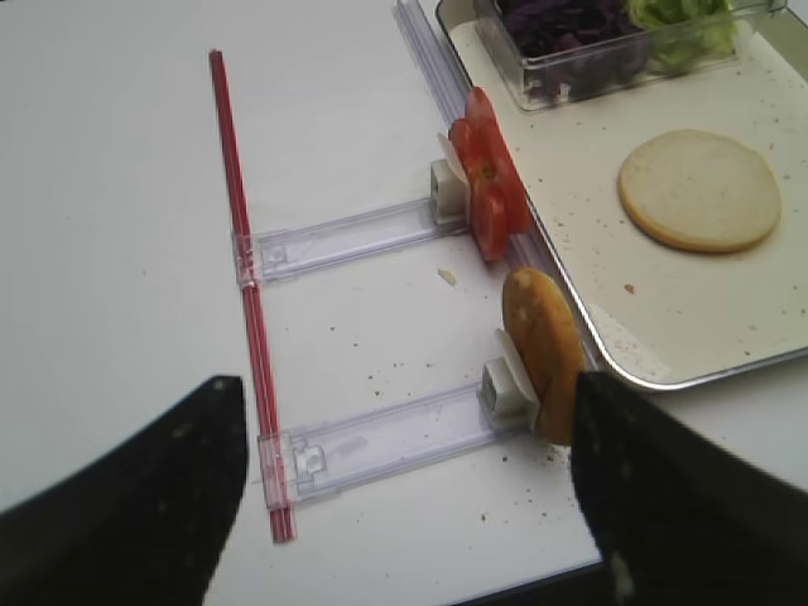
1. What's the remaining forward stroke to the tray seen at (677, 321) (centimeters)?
roughly 21.9 cm
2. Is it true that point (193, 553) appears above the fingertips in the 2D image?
no
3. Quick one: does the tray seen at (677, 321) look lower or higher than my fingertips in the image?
higher
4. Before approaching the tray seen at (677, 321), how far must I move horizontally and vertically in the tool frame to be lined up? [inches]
right: 6.2 in and down: 3.4 in
